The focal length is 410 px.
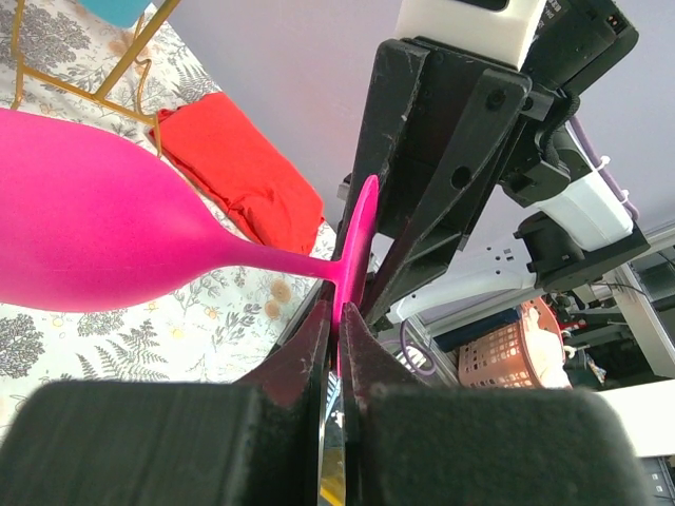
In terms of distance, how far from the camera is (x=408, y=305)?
1.803 ft

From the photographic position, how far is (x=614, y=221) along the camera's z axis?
416 mm

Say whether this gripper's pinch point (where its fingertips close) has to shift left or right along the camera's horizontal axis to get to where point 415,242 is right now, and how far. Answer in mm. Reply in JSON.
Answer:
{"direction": "right", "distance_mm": 35}

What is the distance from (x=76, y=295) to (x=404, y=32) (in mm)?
169

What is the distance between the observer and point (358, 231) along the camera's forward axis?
15.5 centimetres

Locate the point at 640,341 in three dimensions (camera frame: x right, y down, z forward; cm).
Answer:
(72.9, 19.9, 98.0)

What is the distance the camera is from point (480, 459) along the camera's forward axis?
0.03 meters

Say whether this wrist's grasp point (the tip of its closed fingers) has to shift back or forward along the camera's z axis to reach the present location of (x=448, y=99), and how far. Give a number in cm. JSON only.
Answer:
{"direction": "forward", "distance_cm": 2.4}

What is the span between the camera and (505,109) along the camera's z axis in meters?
0.16

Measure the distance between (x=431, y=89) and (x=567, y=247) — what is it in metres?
0.39

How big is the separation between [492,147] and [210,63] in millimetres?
763

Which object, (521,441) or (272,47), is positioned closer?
(521,441)

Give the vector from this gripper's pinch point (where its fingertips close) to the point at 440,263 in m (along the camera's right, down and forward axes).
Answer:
(0.057, -0.016, 0.068)

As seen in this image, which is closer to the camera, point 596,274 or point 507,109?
point 507,109

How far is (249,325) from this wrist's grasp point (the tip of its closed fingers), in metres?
0.44

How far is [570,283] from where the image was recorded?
491 mm

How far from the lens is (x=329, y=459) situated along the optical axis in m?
0.56

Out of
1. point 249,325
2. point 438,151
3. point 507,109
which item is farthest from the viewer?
point 249,325

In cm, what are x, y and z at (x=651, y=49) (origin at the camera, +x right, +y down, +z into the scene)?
(44.9, -30.3, 58.5)

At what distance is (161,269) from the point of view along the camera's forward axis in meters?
0.15

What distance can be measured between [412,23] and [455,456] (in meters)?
0.19

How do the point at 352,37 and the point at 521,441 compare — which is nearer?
the point at 521,441

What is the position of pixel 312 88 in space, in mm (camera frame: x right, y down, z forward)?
(-51, -319, 764)

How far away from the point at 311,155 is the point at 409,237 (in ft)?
2.29

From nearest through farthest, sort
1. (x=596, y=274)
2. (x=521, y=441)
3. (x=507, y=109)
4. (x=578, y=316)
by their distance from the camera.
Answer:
(x=521, y=441), (x=507, y=109), (x=596, y=274), (x=578, y=316)

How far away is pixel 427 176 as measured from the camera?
18.8 cm

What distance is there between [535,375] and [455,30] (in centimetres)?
84.4
